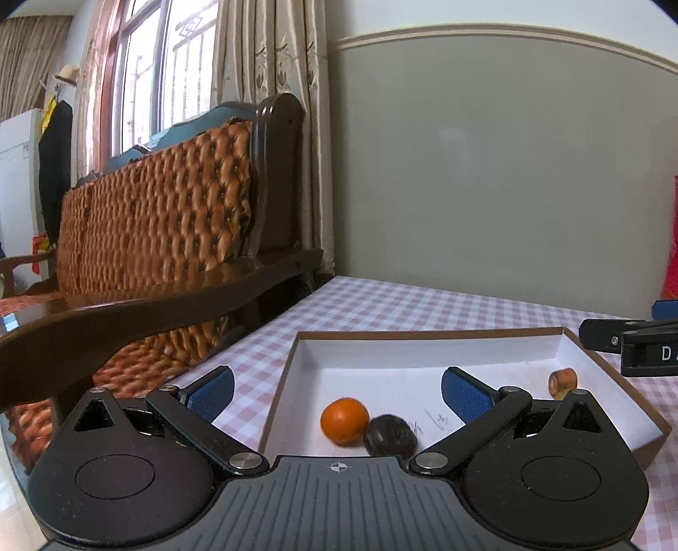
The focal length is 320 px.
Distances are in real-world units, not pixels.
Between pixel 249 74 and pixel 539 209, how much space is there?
2.276 ft

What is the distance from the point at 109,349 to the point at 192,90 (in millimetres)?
1250

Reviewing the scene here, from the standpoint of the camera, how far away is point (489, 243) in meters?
0.564

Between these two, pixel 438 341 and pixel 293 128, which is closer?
pixel 438 341

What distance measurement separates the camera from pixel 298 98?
593 mm

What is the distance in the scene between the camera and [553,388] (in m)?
0.261

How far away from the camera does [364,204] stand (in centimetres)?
66.5

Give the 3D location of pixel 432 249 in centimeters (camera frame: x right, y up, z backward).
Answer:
(19.1, 8.8, -62.5)

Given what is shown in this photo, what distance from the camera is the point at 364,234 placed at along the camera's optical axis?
0.687 meters

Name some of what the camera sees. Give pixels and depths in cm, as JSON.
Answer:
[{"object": "dark round fruit", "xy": [391, 435], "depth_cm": 20.8}]

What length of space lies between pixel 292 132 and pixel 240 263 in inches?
11.65

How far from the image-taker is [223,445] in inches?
2.58

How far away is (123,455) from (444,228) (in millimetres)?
629

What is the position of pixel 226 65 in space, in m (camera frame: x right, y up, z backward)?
(-0.285, 0.578, -0.617)

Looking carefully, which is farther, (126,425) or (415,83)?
(415,83)

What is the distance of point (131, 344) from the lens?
71.1 centimetres

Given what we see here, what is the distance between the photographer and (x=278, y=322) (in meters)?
0.471

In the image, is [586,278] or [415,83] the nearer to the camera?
[586,278]
